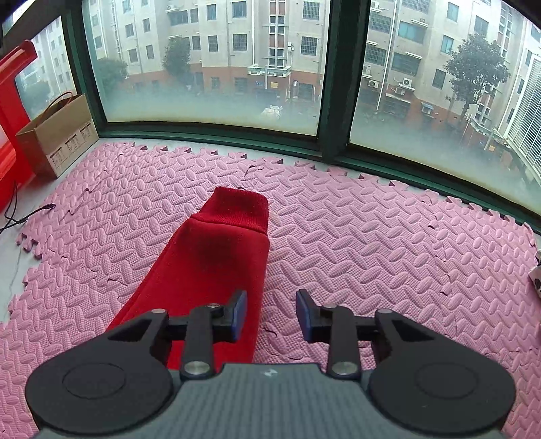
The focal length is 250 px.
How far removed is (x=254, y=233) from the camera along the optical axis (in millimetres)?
238

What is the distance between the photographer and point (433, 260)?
0.909ft

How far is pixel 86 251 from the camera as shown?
0.280 meters

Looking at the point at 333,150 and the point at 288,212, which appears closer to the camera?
the point at 288,212

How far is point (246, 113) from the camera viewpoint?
44.3 centimetres

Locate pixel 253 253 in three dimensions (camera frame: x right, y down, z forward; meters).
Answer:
(-0.015, 0.019, 0.233)

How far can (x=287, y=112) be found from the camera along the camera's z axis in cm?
41.7

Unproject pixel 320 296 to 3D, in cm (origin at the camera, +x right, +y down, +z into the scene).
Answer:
(5.2, 6.4, 25.0)

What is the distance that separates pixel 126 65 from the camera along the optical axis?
398mm

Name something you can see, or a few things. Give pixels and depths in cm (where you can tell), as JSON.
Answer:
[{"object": "cardboard box", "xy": [53, 141]}, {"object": "garment", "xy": [209, 270], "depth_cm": 22.9}]

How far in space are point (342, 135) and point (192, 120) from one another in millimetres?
312

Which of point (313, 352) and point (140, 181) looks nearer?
point (313, 352)

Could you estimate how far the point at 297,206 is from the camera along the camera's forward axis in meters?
0.334

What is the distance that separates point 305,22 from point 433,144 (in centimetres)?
30.3

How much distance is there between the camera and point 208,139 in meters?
0.445

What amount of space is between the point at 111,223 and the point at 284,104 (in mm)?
348

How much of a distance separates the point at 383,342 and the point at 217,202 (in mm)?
217

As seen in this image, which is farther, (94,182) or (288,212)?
(94,182)
